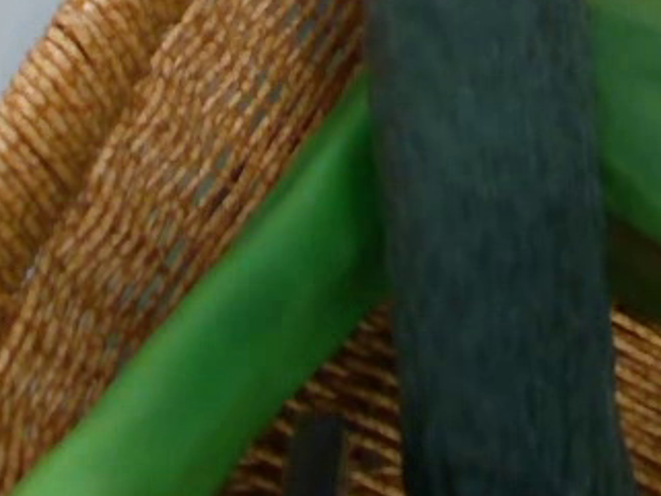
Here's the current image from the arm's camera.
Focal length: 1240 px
- the light-green pod-shaped vegetable at (200, 404) depth from viewpoint: 22.4 centimeters
- proximity winner the point at (223, 429) vs the long dark-green cucumber at (486, 219): The long dark-green cucumber at (486, 219)
- depth to the point at (349, 398): 26.8 centimeters
- the point at (567, 149) distance to camera: 19.3 centimeters
- nearest pick (the point at (633, 206), the point at (110, 262)): The point at (633, 206)
- the point at (567, 149) ↔ the light-green pod-shaped vegetable at (200, 404) distance: 8.1 centimeters
